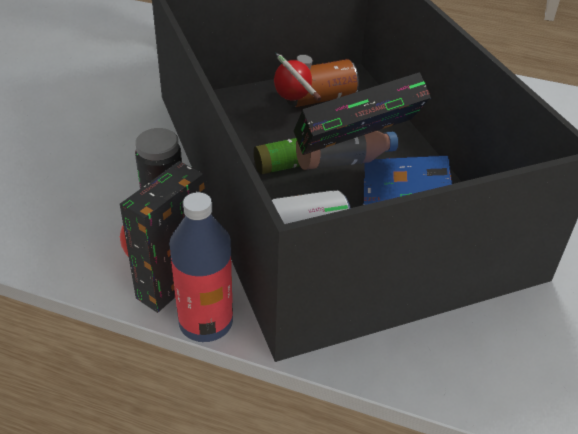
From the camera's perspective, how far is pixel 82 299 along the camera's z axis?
3.006 ft

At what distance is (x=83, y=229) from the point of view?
100.9 cm

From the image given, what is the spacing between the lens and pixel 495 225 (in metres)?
0.833

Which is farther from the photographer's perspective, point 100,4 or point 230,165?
point 100,4

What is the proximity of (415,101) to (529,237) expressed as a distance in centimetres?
23.2

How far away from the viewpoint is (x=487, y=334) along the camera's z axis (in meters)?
0.898

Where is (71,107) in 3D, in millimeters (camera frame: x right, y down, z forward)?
(-383, -193, 1229)

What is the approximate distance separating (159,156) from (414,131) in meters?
0.475

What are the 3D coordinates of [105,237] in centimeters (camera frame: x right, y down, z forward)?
(-26.1, 2.9, 99.9)

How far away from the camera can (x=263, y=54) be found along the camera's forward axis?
1266 mm

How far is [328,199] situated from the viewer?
36.68 inches

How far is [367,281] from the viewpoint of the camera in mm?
815

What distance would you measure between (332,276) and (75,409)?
1.214 m

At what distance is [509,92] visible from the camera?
0.942 meters

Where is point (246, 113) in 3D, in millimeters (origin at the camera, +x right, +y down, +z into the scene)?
(-74, -181, 1227)

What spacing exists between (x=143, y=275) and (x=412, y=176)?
42.1 centimetres

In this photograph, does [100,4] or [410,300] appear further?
[100,4]

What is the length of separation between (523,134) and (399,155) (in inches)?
10.00

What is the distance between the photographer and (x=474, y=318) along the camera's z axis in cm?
91.6

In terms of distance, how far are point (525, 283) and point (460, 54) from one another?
13.50 inches
